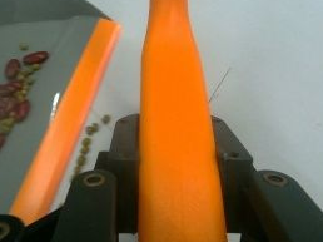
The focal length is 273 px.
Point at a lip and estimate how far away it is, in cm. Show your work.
Position in the image: (66, 122)
Opposite edges: (53, 115), (82, 128)
Size in the image = √((82 − 53)² + (128 − 115)²) = 32 px
True size ≈ 2.0 cm
Depth = focal length × true size ÷ size in the image = 273 × 2.0 ÷ 32 = 17.1 cm
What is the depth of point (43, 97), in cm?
17.7
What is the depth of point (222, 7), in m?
0.203
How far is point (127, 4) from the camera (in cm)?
21.3
